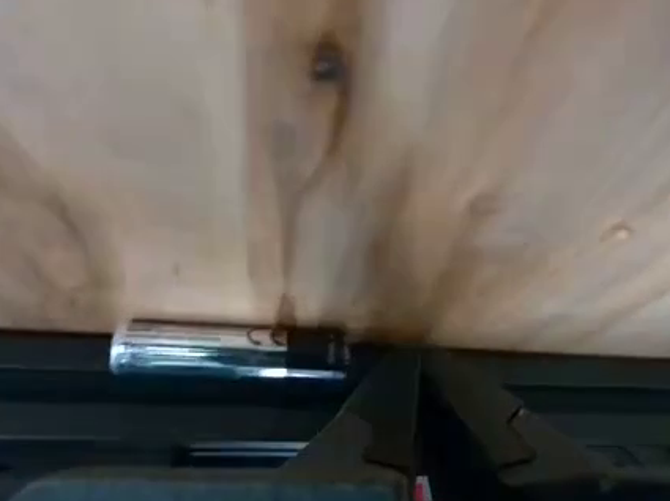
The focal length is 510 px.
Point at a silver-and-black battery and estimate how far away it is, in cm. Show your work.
Position in the image: (160, 347)
Edges: (112, 346), (349, 353)
Apparent span = √((349 - 112)² + (353 - 346)²) = 237 px
Physical span ≈ 4.3 cm
Distance = focal length × physical span / apparent span = 510 × 4.3 / 237 = 9.3 cm
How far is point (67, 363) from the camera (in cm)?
9.3
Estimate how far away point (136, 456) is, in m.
0.090
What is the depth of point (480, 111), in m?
0.053
